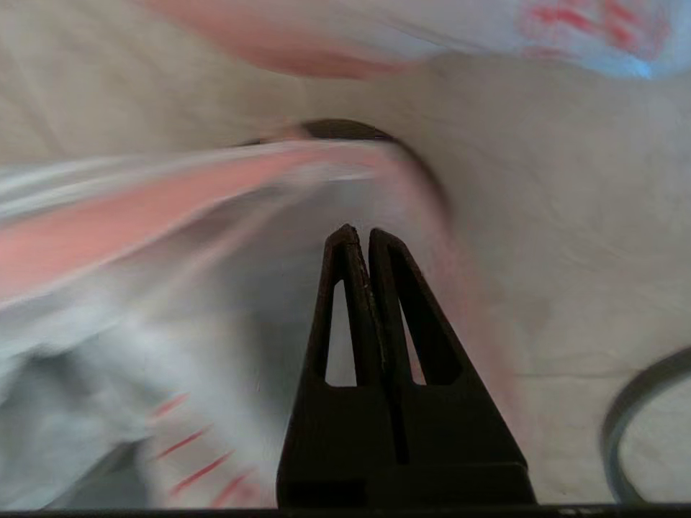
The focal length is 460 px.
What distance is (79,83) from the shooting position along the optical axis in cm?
43.7

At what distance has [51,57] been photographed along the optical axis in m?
0.44

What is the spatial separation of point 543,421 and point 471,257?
17.7 cm

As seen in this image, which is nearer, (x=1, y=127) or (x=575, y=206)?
(x=575, y=206)

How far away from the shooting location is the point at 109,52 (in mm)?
410

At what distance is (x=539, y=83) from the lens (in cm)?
30.3

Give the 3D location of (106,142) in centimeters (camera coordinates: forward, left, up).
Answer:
(45.8, 24.3, 11.9)

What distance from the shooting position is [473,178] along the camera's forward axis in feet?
1.15

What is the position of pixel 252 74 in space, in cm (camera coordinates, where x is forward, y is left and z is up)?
(37.2, 7.6, 15.0)

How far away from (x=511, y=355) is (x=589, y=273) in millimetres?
100

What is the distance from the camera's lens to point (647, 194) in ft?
1.02

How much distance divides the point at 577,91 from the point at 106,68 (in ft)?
1.30

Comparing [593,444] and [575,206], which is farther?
[593,444]

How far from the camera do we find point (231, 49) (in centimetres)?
36.8

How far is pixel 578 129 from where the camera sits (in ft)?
1.01

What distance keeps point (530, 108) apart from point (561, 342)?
0.19 meters

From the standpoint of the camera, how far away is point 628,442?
40.7cm

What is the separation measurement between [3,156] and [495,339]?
571mm

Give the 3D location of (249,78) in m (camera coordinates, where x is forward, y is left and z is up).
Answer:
(0.373, 0.079, 0.147)

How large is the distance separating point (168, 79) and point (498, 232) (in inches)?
12.19
